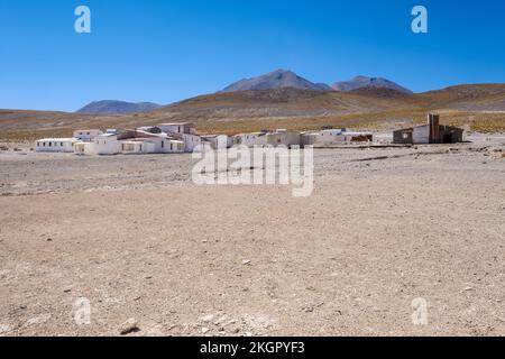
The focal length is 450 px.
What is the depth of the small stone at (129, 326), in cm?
480.1
